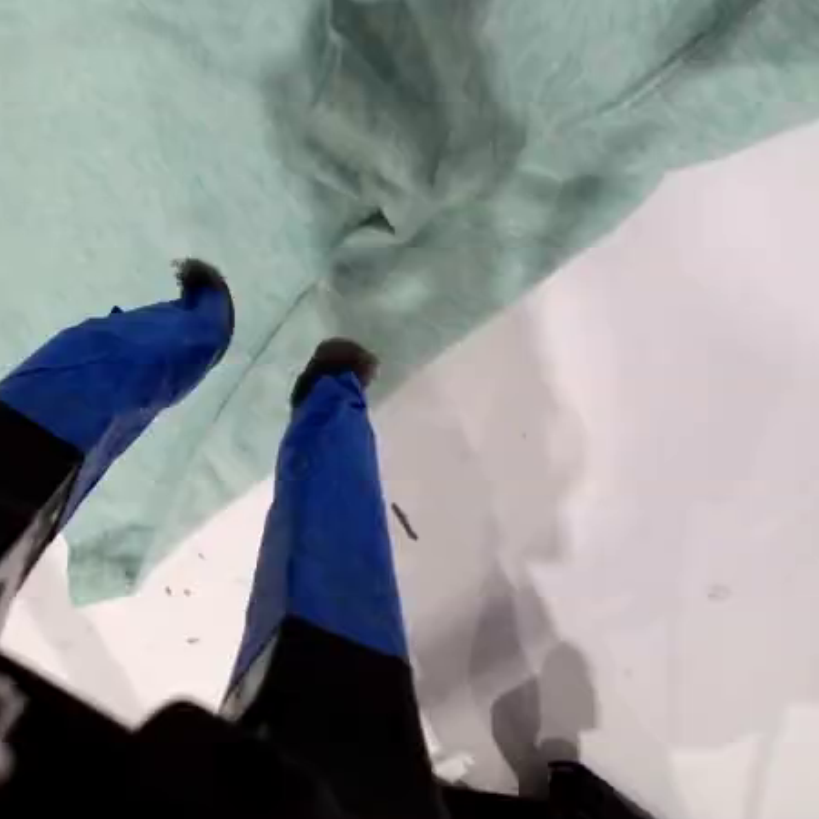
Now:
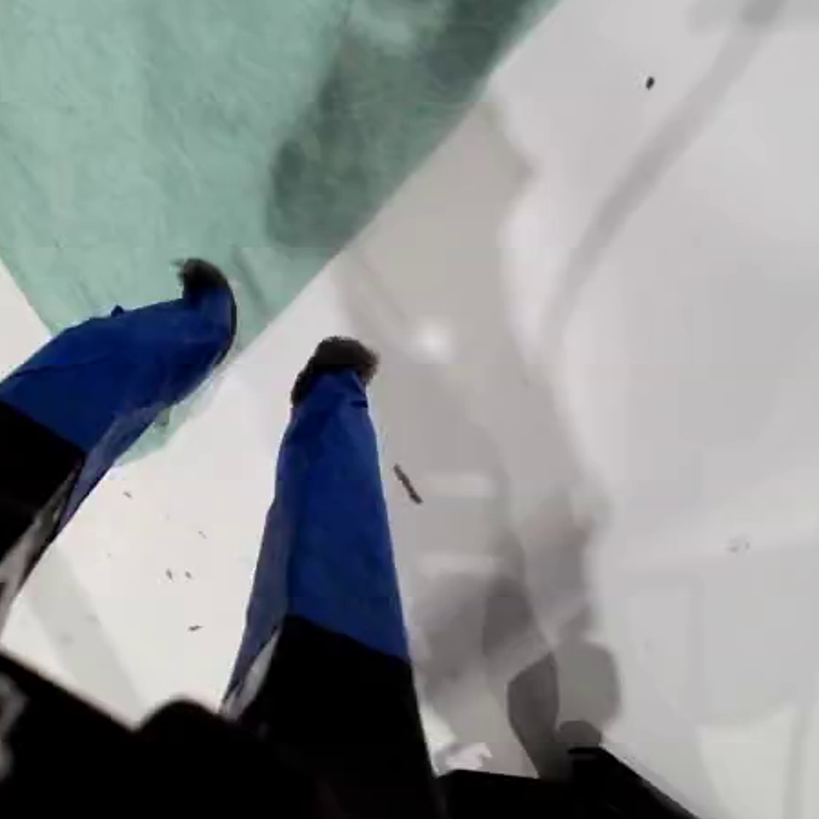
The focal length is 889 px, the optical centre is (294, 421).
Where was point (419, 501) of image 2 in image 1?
[415, 537]
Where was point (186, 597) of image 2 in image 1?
[184, 612]
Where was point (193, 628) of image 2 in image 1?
[191, 640]
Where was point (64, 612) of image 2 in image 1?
[63, 621]
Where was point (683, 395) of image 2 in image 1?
[672, 453]
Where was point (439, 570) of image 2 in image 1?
[432, 600]
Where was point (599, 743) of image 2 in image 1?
[576, 758]
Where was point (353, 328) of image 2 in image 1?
hidden
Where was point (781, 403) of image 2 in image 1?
[765, 464]
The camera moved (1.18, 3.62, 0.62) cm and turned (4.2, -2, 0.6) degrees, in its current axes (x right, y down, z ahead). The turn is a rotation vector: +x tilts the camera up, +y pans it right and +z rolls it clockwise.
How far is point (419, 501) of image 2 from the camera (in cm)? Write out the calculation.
In image 1: (415, 537)
Lens distortion: small
Without the rotation = (415, 537) rotated by (-4.2, 2, -0.6) degrees = (450, 603)
Disparity in y = 603 - 501 = 102 px
Pixels from centre = 603 - 421 = 182 px
Depth = (focal length × move down - pixels from centre × move ahead) / disparity = (889 × 3.62 - 182 × 0.62) / 102 = (3218.18 - 112.84) / 102 = 3105.34 / 102 = 30.4 cm
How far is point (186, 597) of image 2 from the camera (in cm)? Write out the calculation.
In image 1: (184, 612)
Lens distortion: small
Without the rotation = (184, 612) rotated by (-4.2, 2, -0.6) degrees = (216, 682)
Disparity in y = 682 - 597 = 85 px
Pixels from centre = 682 - 421 = 261 px
Depth = (focal length × move down - pixels from centre × move ahead) / disparity = (889 × 3.62 - 261 × 0.62) / 85 = (3218.18 - 161.82) / 85 = 3056.36 / 85 = 36.0 cm
